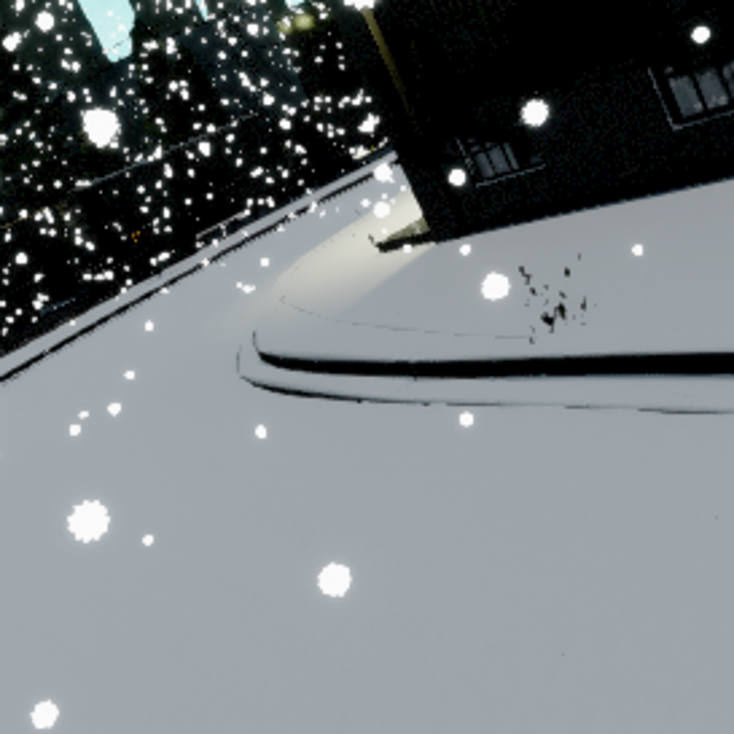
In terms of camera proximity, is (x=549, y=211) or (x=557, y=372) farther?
(x=549, y=211)

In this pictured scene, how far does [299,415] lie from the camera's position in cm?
983

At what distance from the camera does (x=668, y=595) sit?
15.0 ft

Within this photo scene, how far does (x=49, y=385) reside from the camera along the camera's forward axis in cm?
2105

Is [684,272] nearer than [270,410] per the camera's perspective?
Yes

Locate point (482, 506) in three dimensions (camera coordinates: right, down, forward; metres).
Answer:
(0.74, 0.90, 6.16)

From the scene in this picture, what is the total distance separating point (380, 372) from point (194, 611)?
3.81 metres

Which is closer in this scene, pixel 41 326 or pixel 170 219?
pixel 41 326

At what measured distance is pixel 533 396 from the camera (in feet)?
24.1

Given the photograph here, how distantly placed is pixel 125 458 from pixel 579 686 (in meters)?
8.19

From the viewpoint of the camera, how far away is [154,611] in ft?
22.1

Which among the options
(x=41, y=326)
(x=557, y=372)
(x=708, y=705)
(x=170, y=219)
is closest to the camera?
(x=708, y=705)

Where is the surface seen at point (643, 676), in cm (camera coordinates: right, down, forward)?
(118, 131, 416)

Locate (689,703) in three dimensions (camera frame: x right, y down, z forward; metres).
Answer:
(1.29, 1.33, 3.94)

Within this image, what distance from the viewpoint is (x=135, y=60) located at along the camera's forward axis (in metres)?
53.6

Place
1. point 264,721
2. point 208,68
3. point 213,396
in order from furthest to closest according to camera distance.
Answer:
point 208,68 > point 213,396 > point 264,721

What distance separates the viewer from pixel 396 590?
18.5ft

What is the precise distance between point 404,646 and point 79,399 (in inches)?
537

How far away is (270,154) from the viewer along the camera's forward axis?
141 ft

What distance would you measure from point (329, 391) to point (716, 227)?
172 inches

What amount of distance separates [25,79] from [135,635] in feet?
153

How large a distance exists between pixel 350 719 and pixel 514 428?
3.04 m

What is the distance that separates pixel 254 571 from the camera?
670 cm
